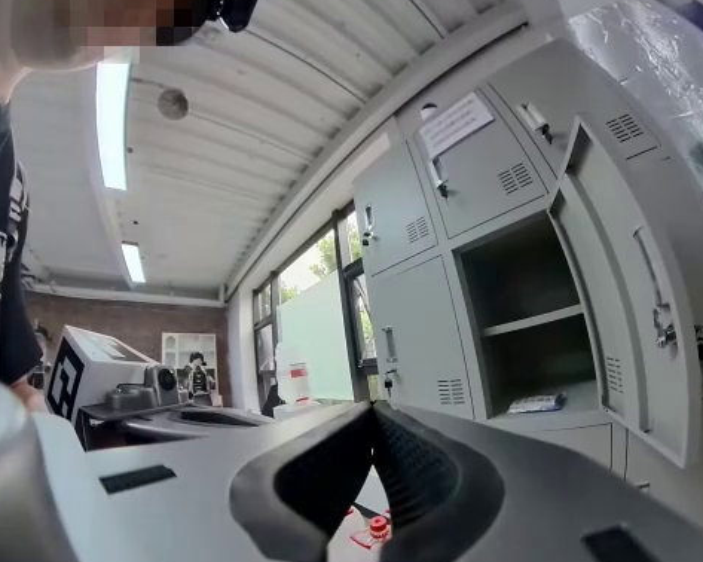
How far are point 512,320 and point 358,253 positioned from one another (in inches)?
57.98

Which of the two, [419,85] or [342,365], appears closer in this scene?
[419,85]

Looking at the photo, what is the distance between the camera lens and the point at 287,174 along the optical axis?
2173 mm

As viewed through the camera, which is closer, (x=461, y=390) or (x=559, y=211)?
(x=559, y=211)

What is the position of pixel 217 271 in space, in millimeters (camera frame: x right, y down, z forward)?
(-2442, -187, 3844)

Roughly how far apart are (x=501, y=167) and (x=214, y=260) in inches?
158.92

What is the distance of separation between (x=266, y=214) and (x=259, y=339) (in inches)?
84.25

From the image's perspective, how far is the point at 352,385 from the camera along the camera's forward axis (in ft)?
5.585

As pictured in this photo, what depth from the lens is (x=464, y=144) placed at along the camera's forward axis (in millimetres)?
529

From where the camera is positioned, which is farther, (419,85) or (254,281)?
(254,281)

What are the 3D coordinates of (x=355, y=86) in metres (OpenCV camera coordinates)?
(-0.001, -1.439, 1.378)

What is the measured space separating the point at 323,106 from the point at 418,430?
2.062 metres

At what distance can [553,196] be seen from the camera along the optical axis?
0.310 meters

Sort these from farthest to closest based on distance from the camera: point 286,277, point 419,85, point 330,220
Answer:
point 286,277
point 330,220
point 419,85

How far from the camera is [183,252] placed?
3039 mm

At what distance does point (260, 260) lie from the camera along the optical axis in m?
3.192

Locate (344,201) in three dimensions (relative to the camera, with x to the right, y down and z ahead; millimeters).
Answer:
(-82, -794, 2185)

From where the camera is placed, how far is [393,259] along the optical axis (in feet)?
2.236

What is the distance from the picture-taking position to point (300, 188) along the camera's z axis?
2154 mm

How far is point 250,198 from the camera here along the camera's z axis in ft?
7.824

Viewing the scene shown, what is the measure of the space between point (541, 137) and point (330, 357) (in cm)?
220.0

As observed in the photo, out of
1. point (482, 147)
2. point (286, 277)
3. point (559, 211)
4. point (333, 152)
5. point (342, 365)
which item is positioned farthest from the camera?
point (286, 277)

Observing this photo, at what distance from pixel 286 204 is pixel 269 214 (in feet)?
1.540
